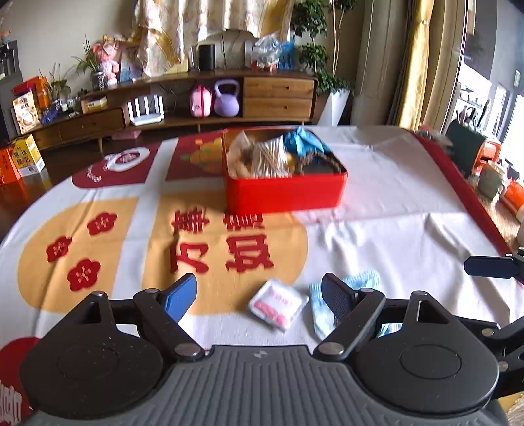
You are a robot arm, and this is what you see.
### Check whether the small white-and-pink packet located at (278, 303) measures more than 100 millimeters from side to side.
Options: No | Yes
No

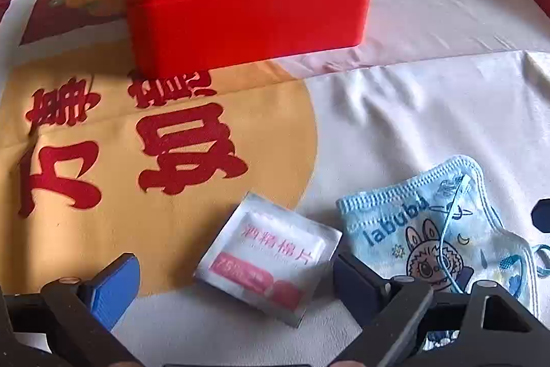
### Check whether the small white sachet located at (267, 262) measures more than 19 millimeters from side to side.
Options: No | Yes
Yes

